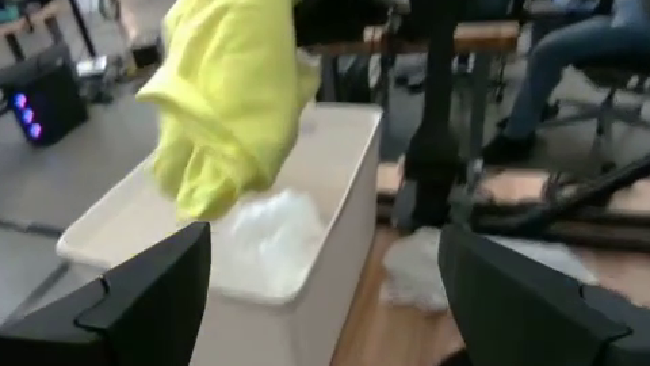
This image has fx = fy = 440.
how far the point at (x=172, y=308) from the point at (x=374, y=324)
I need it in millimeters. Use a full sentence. As the crow flies, the point at (x=172, y=308) to the point at (x=374, y=324) is 571 millimeters.
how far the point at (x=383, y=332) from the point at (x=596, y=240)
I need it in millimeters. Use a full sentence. As the crow flies, the point at (x=383, y=332) to the point at (x=596, y=240) is 361 millimeters.
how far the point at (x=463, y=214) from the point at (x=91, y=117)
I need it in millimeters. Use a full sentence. As the crow flies, the point at (x=463, y=214) to the point at (x=91, y=117) is 3998 millimeters.
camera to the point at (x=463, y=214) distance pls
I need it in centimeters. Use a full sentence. The z-distance from the camera to the point at (x=463, y=214) is 74.0 centimeters.
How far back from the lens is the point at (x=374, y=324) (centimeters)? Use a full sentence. From the viewpoint of this photo, the point at (x=374, y=324) is 61.4 centimeters away.
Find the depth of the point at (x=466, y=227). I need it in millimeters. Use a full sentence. The estimated depth of the point at (x=466, y=227) from the camera is 738 millimeters.
